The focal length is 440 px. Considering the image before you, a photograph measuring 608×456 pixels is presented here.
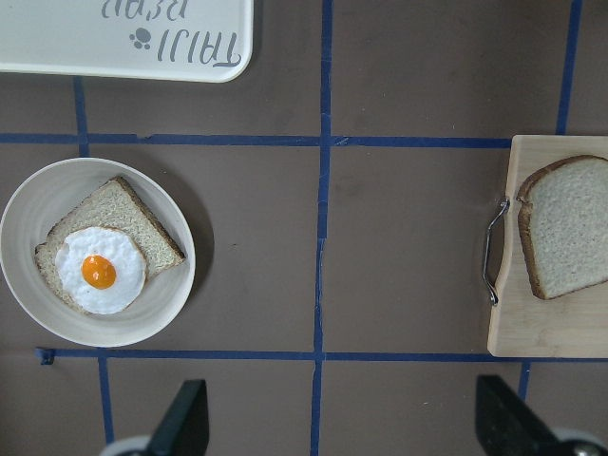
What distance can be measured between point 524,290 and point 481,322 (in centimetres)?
5.9

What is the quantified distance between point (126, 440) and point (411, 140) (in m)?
0.473

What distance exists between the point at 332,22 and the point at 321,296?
0.277 meters

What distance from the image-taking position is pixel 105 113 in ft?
1.438

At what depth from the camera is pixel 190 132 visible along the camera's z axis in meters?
0.443

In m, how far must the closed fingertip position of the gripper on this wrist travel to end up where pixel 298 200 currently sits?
0.310

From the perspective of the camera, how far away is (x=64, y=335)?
0.464 m

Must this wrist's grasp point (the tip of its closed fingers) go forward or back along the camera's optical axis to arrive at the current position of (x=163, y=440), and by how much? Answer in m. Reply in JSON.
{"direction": "back", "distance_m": 0.049}

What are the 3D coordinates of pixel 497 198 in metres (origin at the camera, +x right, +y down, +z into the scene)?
(0.198, -0.031, 0.458)

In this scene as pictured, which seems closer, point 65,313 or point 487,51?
point 487,51

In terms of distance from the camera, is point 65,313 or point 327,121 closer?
point 327,121

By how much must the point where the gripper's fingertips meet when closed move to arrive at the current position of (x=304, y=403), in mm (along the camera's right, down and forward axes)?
(-14, 145, 350)

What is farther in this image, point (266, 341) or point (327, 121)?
point (266, 341)

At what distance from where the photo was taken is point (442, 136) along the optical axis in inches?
17.45

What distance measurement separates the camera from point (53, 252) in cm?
45.2

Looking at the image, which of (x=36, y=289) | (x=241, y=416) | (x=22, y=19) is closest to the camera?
(x=22, y=19)

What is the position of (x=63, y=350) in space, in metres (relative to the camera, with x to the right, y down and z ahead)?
(-0.274, 0.138, 0.497)

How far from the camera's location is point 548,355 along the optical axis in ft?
1.578

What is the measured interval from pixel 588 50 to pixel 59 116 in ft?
1.716

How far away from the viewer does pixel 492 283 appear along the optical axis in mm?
478

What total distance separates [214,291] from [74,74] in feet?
0.835

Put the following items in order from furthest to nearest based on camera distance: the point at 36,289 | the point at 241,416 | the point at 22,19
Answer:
the point at 241,416 → the point at 36,289 → the point at 22,19

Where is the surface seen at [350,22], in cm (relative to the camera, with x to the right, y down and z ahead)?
(4.2, -19.5, 41.9)

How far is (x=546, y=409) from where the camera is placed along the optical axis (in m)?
0.512

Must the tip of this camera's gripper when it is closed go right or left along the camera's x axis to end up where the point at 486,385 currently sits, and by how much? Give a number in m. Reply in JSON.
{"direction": "right", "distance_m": 0.044}

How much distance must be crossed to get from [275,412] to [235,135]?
31.7 cm

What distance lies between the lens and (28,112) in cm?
43.8
